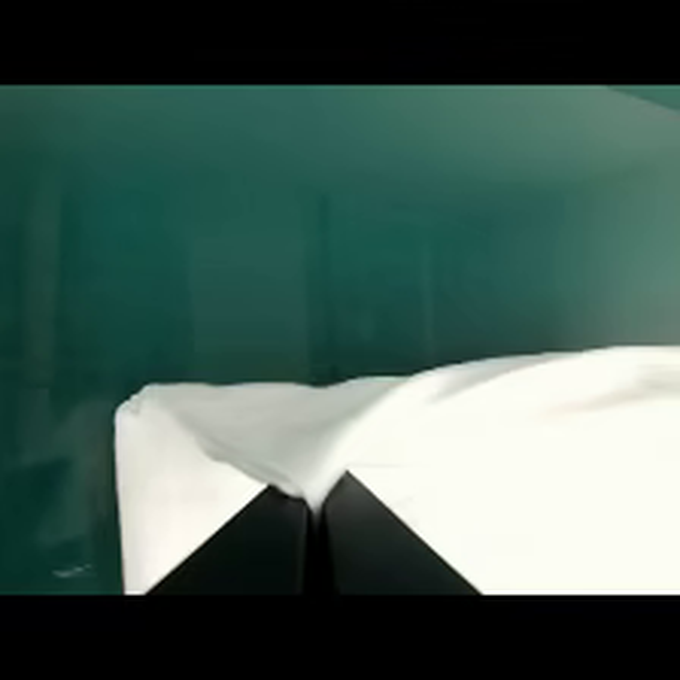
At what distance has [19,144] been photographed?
25.3 cm
